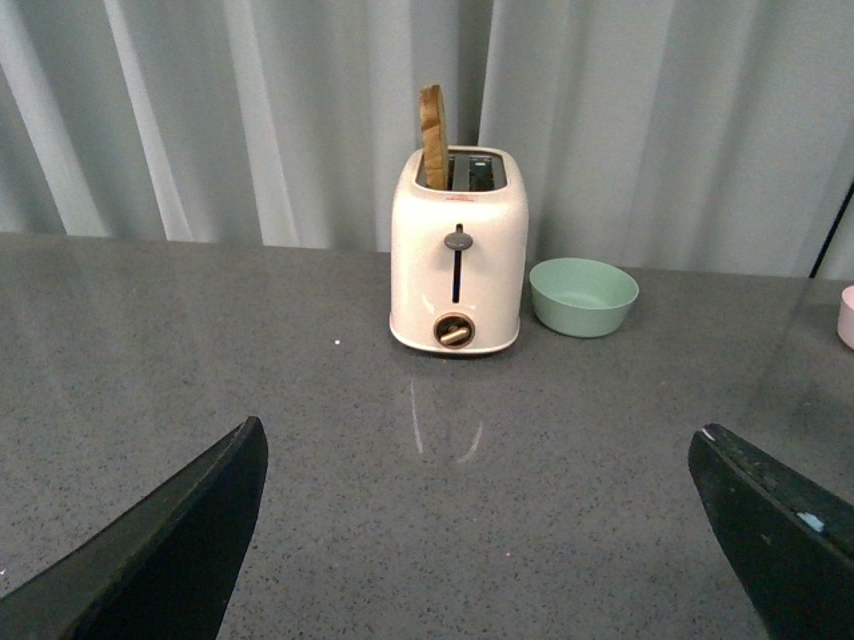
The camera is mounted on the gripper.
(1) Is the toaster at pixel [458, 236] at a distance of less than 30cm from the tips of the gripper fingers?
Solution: No
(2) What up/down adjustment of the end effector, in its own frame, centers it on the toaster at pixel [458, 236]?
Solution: Down by 8.9cm
